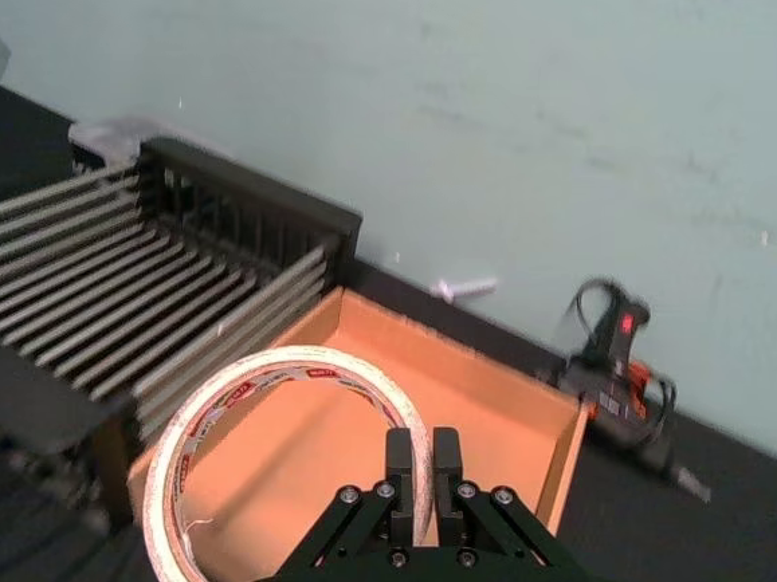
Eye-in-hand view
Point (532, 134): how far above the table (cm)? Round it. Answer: 17
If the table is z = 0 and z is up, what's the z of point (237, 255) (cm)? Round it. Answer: 2
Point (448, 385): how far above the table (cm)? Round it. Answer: 0
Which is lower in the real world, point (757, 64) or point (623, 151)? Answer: point (623, 151)
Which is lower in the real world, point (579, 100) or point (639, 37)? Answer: point (579, 100)
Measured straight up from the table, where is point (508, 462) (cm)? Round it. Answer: 0
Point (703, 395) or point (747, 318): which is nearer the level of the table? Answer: point (703, 395)
